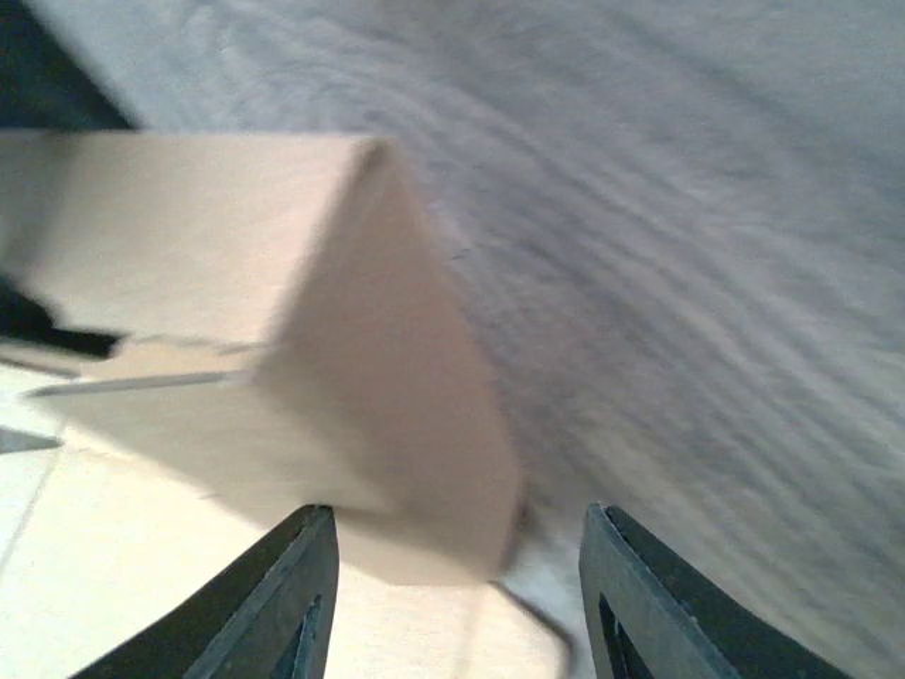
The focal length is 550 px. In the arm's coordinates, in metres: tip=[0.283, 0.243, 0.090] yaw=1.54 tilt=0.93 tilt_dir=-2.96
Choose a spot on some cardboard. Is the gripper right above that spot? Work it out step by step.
Cardboard: at (328, 381)
Going straight down, the gripper lands at: (533, 570)
Offset right in the picture ≈ -0.003 m
Offset up in the picture ≈ 0.013 m
Picture right, in the arm's axes = (cos(yaw), sin(yaw)) = (cos(1.54), sin(1.54)) = (0.031, 1.000)
Picture up, in the arm's axes = (-sin(yaw), cos(yaw)) = (-1.000, 0.031)
Move = offset right · picture right + offset up · picture up = -0.003 · (0.031, 1.000) + 0.013 · (-1.000, 0.031) = (-0.013, -0.003) m
New position = tip + move = (0.283, 0.243) + (-0.013, -0.003) = (0.270, 0.240) m
Distance to move = √((-0.013)² + (-0.003)²) = 0.013 m
Lined up (within 0.02 m)? 0.013 < 0.02, so yes
